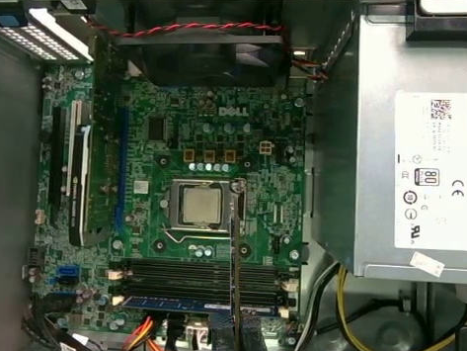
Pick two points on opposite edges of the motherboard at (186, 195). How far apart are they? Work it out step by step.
Actual size ~ 24.0 cm
Endpoints: (40, 184), (302, 205)
Size in the image = sqrt((302 - 40)**2 + (205 - 184)**2) = 263 px
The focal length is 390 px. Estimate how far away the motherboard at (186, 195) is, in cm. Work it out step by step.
Distance = focal length * actual size / size in the image = 390 * 24.0 / 263 = 35.6 cm
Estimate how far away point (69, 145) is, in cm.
34.9
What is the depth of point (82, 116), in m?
0.35
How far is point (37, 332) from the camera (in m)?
0.30
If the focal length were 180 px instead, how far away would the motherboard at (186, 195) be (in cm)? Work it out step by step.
Distance = focal length * actual size / size in the image = 180 * 24.0 / 263 = 16.4 cm
